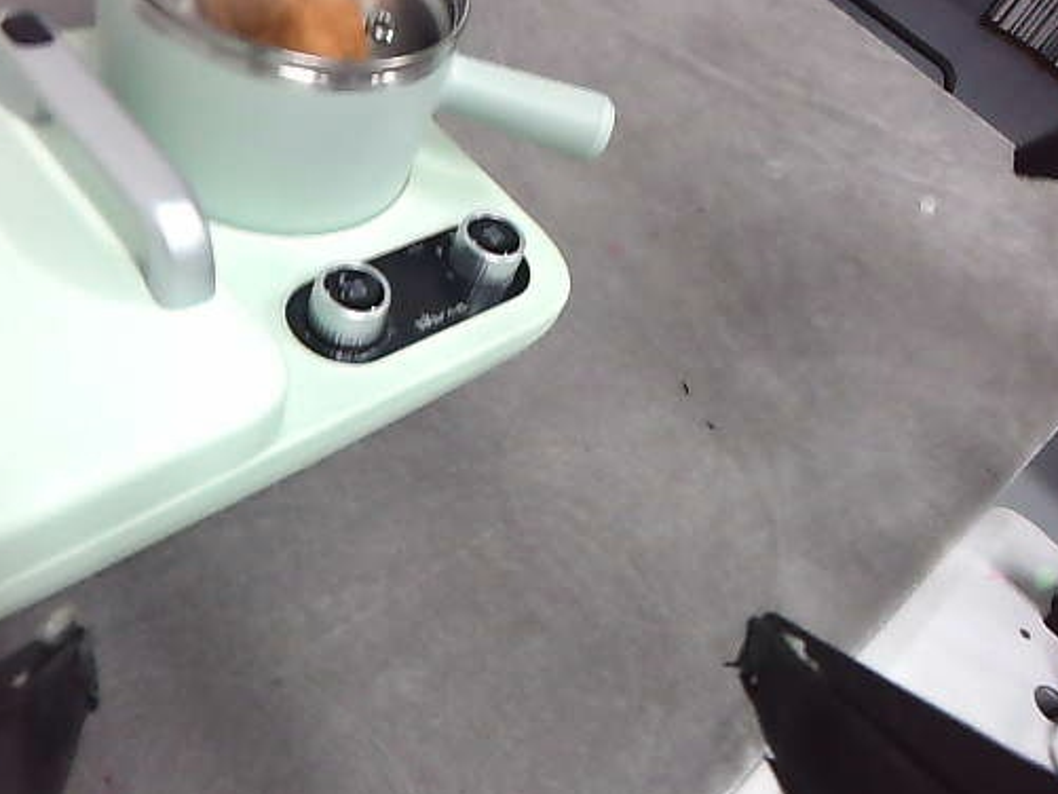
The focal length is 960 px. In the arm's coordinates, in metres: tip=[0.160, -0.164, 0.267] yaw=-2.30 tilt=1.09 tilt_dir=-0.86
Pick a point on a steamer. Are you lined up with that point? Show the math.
Steamer: pixel (269, 123)
Spot straight below the gripper: below the picture
Error right in the picture ≈ -0.035 m
Error up in the picture ≈ 0.279 m
Picture right, in the arm's axes = (cos(yaw), sin(yaw)) = (cos(-2.30), sin(-2.30)) = (-0.666, -0.746)
Picture up, in the arm's axes = (-sin(yaw), cos(yaw)) = (0.746, -0.666)
Move = error right × picture right + error up × picture up = -0.035 × (-0.666, -0.746) + 0.279 × (0.746, -0.666) = (0.231, -0.160) m
Goal = tip + move = (0.160, -0.164) + (0.231, -0.160) = (0.391, -0.324) m
Distance to move = √(0.231² + (-0.160)²) = 0.281 m
Lined up (within 0.02 m)? 0.281 ≥ 0.02, so no
